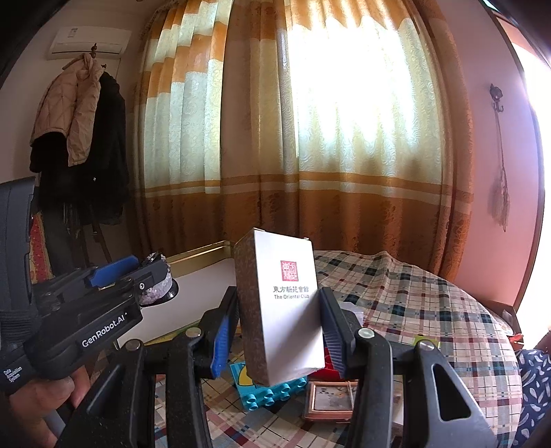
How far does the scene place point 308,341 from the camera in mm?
97

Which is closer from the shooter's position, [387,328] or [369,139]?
[387,328]

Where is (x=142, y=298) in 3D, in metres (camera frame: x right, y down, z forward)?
(-0.115, 0.051, 0.147)

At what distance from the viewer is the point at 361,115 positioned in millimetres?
590

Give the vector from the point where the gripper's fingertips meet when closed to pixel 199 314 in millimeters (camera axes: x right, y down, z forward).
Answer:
(-110, 70, 136)

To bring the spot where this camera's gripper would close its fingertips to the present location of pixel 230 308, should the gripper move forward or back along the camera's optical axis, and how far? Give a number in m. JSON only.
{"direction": "back", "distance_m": 0.033}

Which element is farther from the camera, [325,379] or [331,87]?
[331,87]

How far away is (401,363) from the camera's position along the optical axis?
0.200 ft

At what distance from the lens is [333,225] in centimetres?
73.9

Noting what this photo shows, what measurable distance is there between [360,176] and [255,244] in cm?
65.3

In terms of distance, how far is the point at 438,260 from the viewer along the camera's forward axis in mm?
525

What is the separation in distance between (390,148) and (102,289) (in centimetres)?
72.1

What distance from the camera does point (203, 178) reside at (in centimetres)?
98.7

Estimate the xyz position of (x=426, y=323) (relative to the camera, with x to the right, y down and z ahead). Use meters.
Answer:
(0.213, 0.123, 0.230)

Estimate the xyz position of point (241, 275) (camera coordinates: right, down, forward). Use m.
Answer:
(-0.019, 0.019, 0.108)

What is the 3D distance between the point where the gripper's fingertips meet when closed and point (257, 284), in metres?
0.039

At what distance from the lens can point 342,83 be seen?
0.578m

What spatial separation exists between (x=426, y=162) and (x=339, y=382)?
682 millimetres

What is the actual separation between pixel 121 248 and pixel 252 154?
1.444 m

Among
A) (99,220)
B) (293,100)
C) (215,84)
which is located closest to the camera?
(293,100)

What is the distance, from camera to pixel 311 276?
11.2 cm

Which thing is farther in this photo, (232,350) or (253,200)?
(253,200)

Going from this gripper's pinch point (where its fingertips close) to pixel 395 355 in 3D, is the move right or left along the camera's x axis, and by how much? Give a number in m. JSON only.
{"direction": "right", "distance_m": 0.045}

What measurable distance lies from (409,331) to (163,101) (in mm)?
1594

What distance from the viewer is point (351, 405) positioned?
0.129m

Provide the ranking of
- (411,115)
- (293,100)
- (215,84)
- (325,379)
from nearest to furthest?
(325,379)
(411,115)
(293,100)
(215,84)

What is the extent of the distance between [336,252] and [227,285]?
272mm
